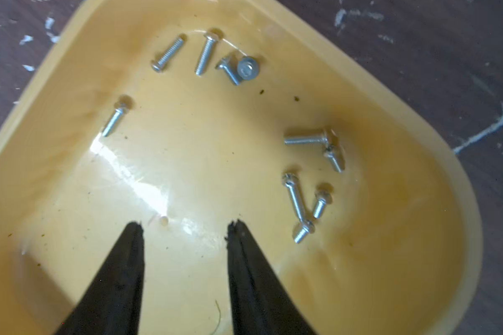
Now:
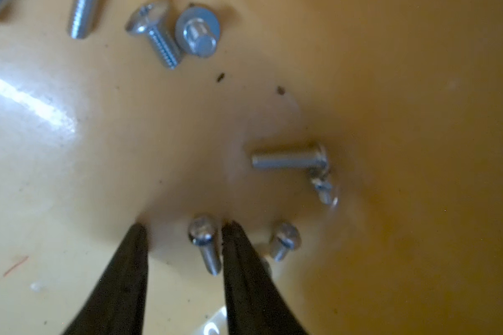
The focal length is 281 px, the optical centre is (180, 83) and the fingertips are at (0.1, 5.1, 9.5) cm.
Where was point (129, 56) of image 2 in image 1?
[217, 81]
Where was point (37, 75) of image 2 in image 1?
[180, 95]
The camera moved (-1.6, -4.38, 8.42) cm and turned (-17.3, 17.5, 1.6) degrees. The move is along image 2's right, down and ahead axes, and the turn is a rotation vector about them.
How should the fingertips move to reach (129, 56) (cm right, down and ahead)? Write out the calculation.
In image 1: (217, 81)
Lens distortion: small
Without the rotation = (217, 81) rotated by (17.3, -17.5, -1.6) degrees = (128, -8)
Shift in y = -8 - 56 = -64 px
Pixels from centre = -8 - 83 = -91 px
Depth = (focal length * move down - pixels from centre * move ahead) / shift = (281 * (-4.38) - (-91) * 8.42) / (-64) = (-1230.78 - (-766.22)) / (-64) = -464.56 / (-64) = 7.3 cm
Right of the camera = (x - centre x) * depth / focal length = (129 - 180) * 7.3 / 281 = -1.3 cm
Down from the camera = (y - centre y) * depth / focal length = (56 - 83) * 7.3 / 281 = -0.7 cm
Offset = (right, down, depth) - fingertips = (-1.3, -0.7, 7.3) - (0.1, 5.1, 9.5) = (-1.4, -5.8, -2.2) cm
Would closing now pinch that exact spot? no
